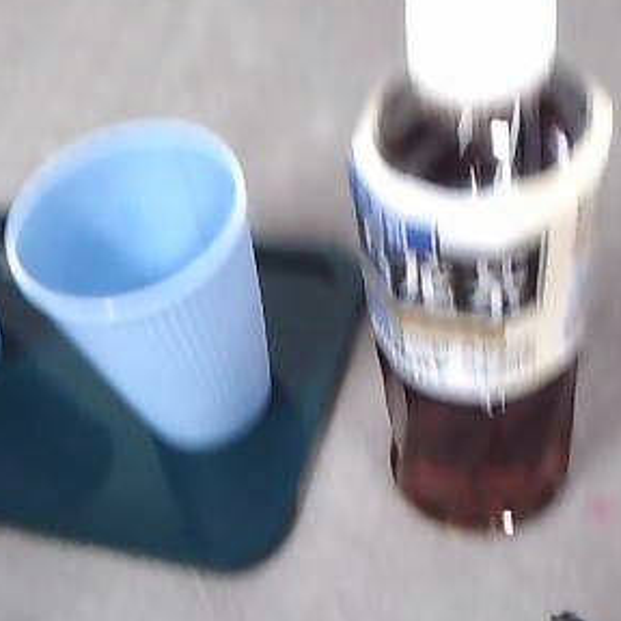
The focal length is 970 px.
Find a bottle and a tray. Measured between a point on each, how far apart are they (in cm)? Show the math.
Bottle: pixel (477, 149), depth ≈ 21.4 cm
Tray: pixel (42, 451), depth ≈ 40.9 cm
Difference across the image ≈ 15.5 cm
Depth difference = 40.9 − 21.4 = 19.5 cm
Straight-line distance = √(difference across the image² + depth difference²) = √(15.5² + 19.5²) = 24.9 cm
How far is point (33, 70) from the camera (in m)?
0.55
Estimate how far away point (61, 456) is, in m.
0.41
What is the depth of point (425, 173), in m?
0.22
